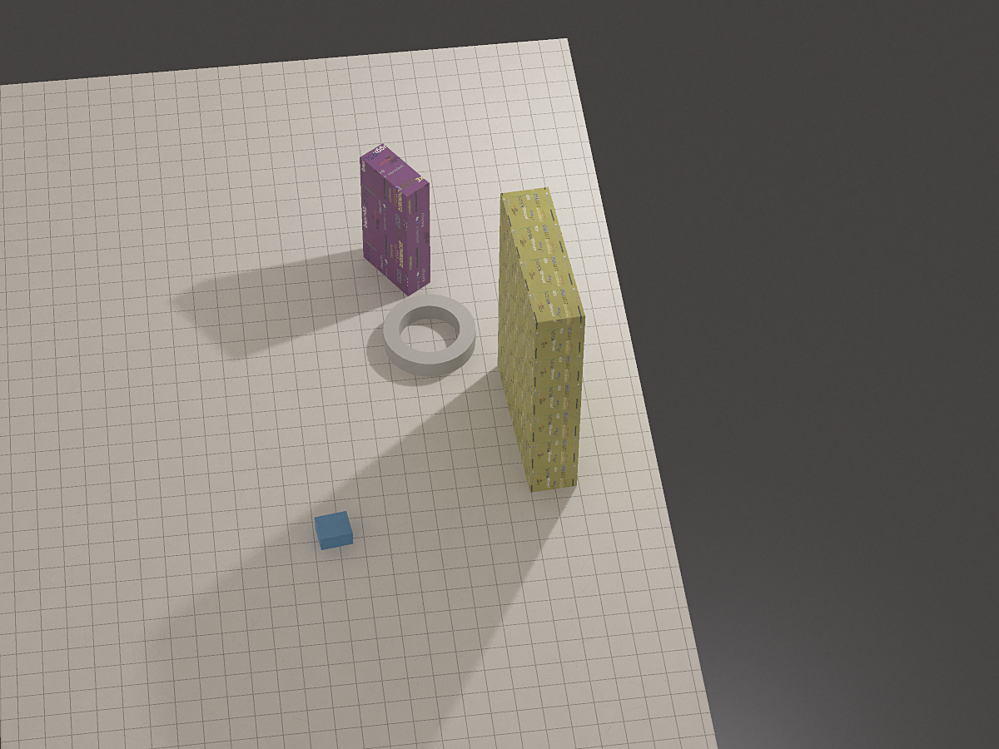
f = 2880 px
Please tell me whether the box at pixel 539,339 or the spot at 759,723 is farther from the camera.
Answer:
the spot at 759,723
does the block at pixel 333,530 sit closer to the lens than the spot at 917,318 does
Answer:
yes
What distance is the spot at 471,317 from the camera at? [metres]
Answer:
3.58 m
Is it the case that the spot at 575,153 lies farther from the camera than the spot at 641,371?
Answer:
no
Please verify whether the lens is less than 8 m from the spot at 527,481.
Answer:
yes
